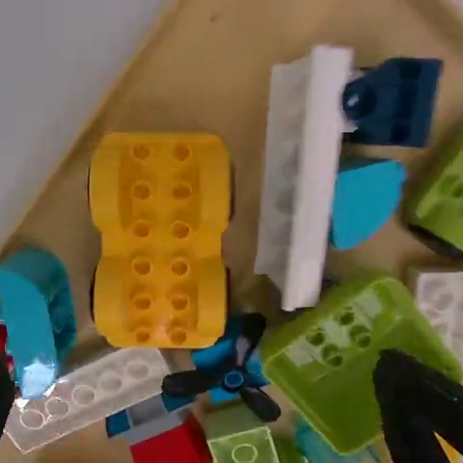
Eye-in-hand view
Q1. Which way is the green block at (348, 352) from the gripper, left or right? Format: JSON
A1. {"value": "right"}

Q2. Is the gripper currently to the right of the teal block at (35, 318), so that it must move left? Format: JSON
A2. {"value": true}

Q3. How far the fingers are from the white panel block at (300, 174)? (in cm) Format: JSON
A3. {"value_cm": 8.3}

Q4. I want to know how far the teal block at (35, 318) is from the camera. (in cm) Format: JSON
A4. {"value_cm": 16.4}

